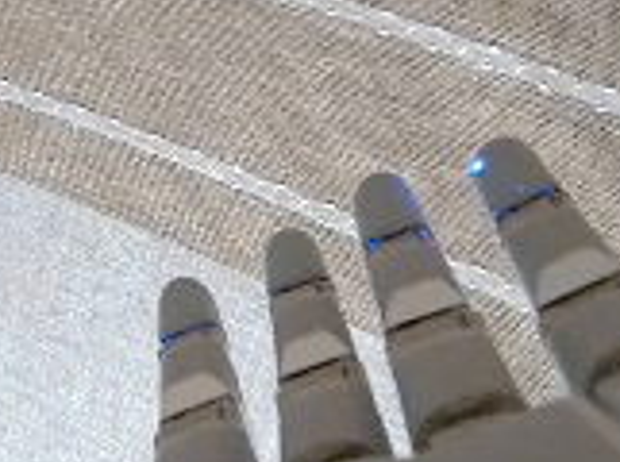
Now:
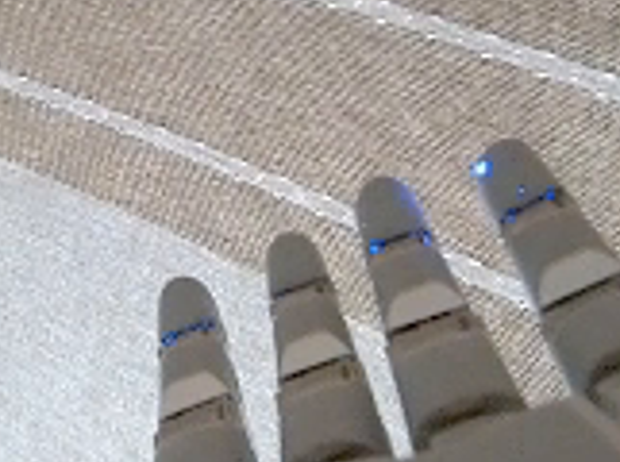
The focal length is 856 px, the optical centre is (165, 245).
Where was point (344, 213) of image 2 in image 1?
[255, 184]
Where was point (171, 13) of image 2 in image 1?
out of view
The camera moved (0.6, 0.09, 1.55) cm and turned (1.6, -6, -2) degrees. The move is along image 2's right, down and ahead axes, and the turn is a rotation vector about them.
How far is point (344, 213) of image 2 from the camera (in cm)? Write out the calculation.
Same point in image 1: (255, 184)
Lens distortion: small
Without the rotation = (255, 184) rotated by (-1.6, 6, 2) degrees = (348, 212)
Shift in x = 348 - 344 = 4 px, too small to triangulate
Depth ~ 50.8 cm
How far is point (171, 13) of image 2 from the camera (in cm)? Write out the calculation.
Same point in image 1: out of view, so can't triangulate
Depth ~ 55.4 cm
